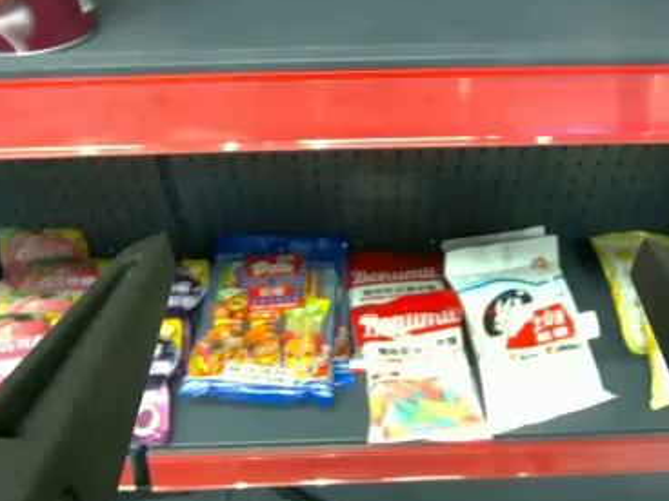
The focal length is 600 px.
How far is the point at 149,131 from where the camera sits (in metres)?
0.329

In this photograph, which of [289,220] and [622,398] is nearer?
[622,398]

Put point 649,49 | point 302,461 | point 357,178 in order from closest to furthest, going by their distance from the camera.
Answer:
1. point 649,49
2. point 302,461
3. point 357,178

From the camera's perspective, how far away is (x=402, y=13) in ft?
1.207

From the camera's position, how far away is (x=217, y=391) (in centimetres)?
63.2

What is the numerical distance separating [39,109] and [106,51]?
0.048m

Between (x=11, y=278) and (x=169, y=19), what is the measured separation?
53.9 cm

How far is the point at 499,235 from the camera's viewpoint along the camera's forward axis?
0.777 metres

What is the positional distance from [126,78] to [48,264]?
1.763 feet

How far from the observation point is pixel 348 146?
329mm

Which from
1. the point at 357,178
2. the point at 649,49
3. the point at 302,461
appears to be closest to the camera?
the point at 649,49

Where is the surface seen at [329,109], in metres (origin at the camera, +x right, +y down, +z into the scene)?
(-0.003, -0.074, 0.323)

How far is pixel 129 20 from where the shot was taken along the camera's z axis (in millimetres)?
372

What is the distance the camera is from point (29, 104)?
0.329 metres

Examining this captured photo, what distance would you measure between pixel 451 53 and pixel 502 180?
44.4cm

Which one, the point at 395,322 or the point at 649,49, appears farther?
the point at 395,322

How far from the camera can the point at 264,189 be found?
2.479ft

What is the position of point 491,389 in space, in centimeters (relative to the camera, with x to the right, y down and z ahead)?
(16.7, 14.9, 62.6)

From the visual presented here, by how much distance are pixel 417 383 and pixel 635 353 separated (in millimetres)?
263

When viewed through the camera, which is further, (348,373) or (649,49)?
(348,373)

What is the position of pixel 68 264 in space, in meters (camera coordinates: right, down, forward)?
(-0.342, 0.019, 0.785)

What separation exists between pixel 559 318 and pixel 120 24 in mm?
517

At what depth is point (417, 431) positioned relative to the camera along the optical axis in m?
0.608
